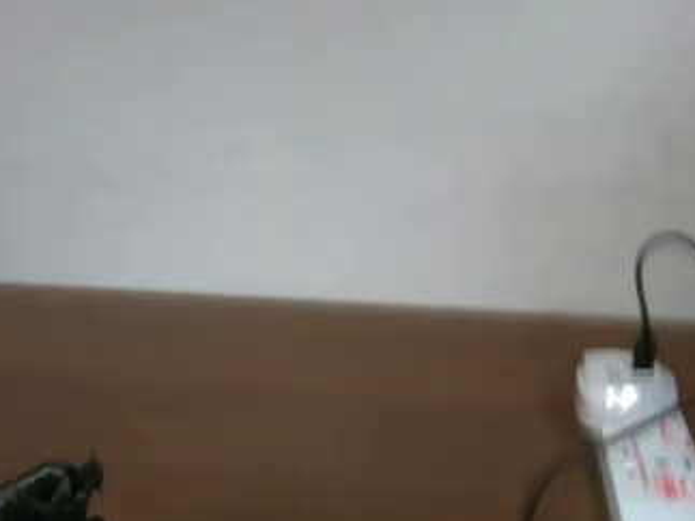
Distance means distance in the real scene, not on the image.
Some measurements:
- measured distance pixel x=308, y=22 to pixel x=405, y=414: 35 cm.
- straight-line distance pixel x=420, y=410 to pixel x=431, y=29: 33 cm.
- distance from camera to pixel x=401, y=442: 54 cm.
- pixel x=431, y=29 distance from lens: 61 cm.
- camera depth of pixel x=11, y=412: 60 cm.
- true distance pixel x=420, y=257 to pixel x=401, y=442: 22 cm.
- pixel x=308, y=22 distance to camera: 63 cm.
